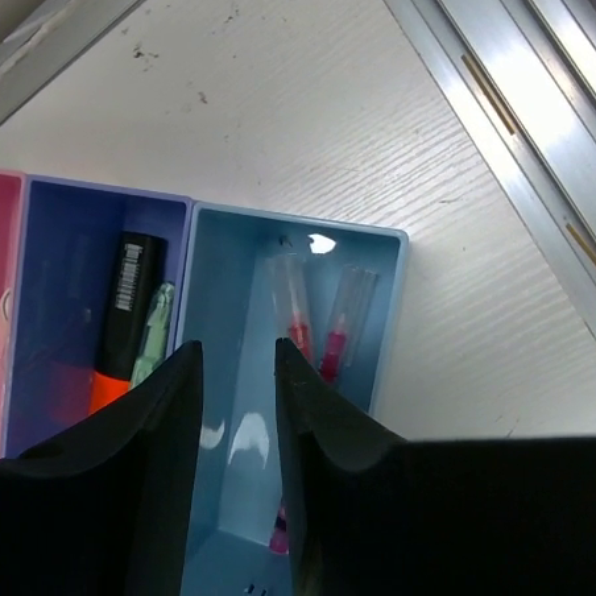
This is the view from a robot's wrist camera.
[request] Is the orange-and-black marker at pixel (116, 319) to the gripper's left or to its right?
a) right
b) left
[reply] b) left
[request] How far forward must the end effector still travel before its fingertips come level with the orange-and-black marker at pixel (116, 319)?
a) 1.7 inches
b) 2.8 inches
[reply] b) 2.8 inches
